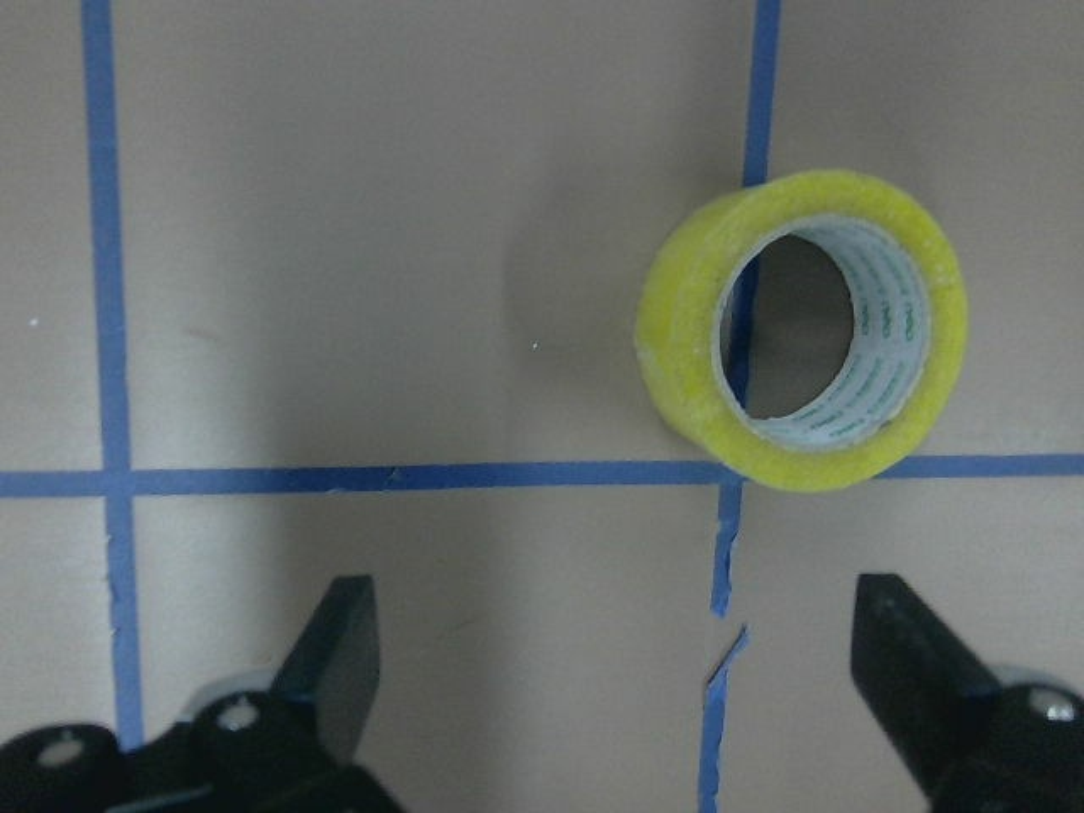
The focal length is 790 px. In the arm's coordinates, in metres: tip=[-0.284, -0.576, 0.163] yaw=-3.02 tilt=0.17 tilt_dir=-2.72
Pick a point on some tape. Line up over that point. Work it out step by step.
Tape: at (886, 397)
Spot straight below the gripper: (527, 441)
Error right in the image ≈ 0.129 m
Error up in the image ≈ 0.018 m
Image right, in the arm's axes = (cos(yaw), sin(yaw)) = (cos(-3.02), sin(-3.02)) = (-0.993, -0.121)
Image up, in the arm's axes = (-sin(yaw), cos(yaw)) = (0.121, -0.993)
Move = error right × image right + error up × image up = 0.129 × (-0.993, -0.121) + 0.018 × (0.121, -0.993) = (-0.126, -0.033) m
Target = tip + move = (-0.284, -0.576) + (-0.126, -0.033) = (-0.410, -0.609) m
Length of the move = √((-0.126)² + (-0.033)²) = 0.130 m
Lined up before moving (within 0.02 m)? 0.130 ≥ 0.02, so no
